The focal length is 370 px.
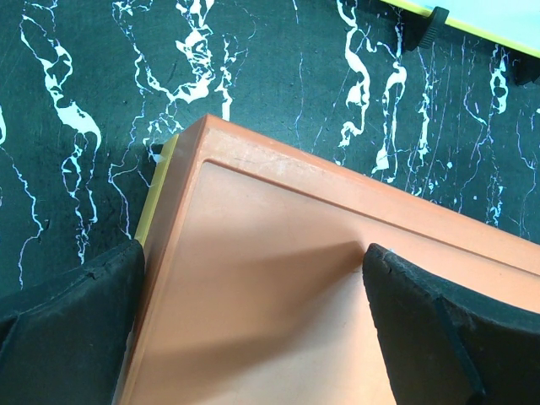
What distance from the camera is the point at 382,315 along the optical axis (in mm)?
129

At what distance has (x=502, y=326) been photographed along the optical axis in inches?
2.72

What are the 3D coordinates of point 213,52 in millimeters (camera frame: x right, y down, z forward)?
(-42, -109, 264)

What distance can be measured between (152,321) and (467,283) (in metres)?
0.14

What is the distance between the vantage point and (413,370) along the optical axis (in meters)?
0.10

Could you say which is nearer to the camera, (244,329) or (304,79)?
(244,329)

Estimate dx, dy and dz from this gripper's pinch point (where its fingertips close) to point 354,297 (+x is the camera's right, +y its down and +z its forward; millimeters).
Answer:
(43, 21, 4)

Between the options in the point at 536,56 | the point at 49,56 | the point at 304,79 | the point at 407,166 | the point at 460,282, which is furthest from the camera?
the point at 536,56

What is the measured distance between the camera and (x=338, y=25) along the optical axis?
11.81 inches

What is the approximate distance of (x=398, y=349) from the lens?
0.11 m

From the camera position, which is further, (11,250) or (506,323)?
(11,250)

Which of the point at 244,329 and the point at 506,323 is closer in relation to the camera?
the point at 506,323

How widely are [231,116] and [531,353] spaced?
241 millimetres

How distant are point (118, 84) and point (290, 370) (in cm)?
20.7

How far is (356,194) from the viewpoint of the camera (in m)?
0.14

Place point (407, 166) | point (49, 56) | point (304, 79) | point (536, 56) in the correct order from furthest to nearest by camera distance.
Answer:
point (536, 56) → point (407, 166) → point (304, 79) → point (49, 56)

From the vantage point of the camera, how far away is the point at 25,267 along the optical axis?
0.754ft

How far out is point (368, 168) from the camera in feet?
1.06

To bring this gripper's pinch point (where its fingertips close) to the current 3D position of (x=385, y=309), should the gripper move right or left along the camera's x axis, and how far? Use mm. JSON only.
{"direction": "right", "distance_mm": 47}

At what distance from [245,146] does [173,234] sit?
0.128 feet

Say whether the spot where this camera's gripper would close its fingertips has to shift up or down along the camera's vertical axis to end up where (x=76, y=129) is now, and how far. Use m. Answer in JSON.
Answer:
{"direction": "up", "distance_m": 0.067}

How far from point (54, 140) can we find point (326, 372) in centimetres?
21.3

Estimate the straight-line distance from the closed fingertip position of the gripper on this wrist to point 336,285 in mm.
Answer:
37

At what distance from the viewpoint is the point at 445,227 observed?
0.16 meters

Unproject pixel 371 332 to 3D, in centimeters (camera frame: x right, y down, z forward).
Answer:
(4.4, 5.7, 15.9)

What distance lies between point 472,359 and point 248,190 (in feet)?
0.27

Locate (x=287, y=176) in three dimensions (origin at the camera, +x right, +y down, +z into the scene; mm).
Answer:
(6, -9, 134)
